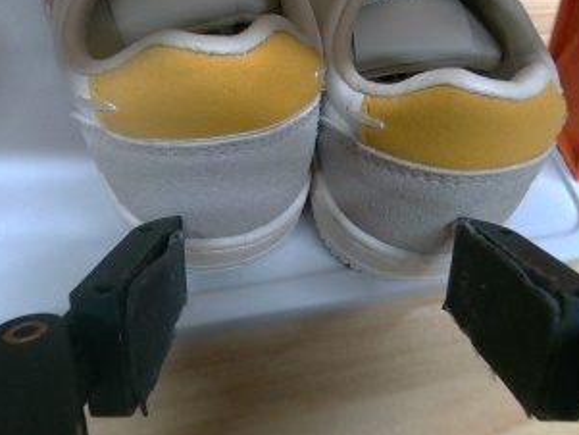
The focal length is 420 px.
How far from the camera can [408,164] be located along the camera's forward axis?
0.083 metres

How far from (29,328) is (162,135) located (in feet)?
0.123

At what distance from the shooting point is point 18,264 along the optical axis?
0.119 m

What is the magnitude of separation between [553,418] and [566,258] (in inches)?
3.68

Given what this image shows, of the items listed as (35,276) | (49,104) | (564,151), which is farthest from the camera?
(564,151)

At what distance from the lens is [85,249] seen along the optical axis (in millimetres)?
125

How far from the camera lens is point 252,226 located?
0.097m

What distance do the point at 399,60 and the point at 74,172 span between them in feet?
0.349

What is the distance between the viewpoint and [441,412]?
0.127 metres

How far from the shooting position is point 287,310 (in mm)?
126

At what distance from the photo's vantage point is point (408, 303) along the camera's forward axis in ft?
0.465

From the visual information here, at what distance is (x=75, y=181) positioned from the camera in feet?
0.438

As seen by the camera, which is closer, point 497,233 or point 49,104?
point 497,233

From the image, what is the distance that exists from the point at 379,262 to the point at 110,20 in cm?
8.1

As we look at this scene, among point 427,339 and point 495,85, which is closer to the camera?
point 495,85

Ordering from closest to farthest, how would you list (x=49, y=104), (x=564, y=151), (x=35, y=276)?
1. (x=35, y=276)
2. (x=49, y=104)
3. (x=564, y=151)

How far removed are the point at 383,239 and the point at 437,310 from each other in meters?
0.057

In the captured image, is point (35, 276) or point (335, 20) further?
point (35, 276)

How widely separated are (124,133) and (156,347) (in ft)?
0.130

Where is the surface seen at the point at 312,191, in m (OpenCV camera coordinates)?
(0.006, -0.007, 0.108)

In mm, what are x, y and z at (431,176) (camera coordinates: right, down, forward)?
(28, -8, 84)

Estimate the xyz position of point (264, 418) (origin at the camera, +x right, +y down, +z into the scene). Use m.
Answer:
(-0.007, 0.058, 0.119)

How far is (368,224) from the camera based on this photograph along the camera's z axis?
0.323ft
